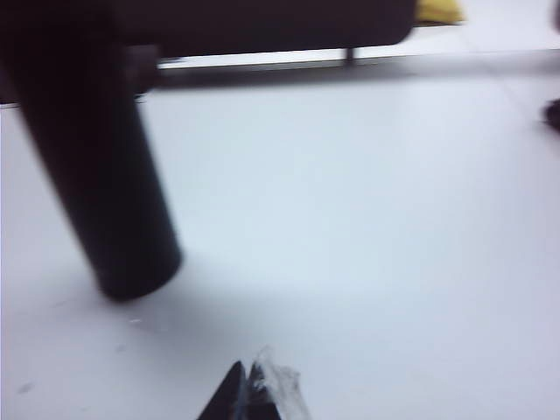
is point <164, 64> more distant from the lens than point <152, 234> Answer: Yes
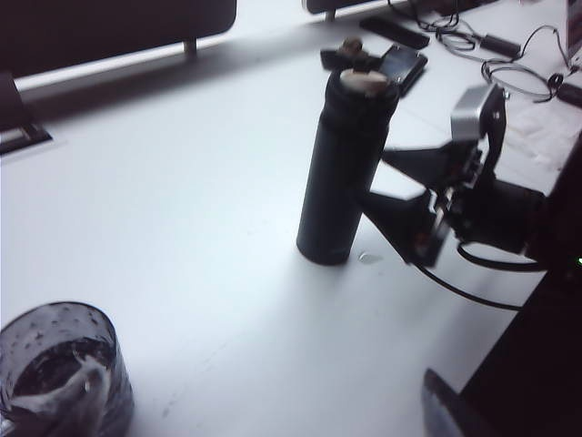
is point <155, 166> more distant from the lens than point <238, 69> Answer: No
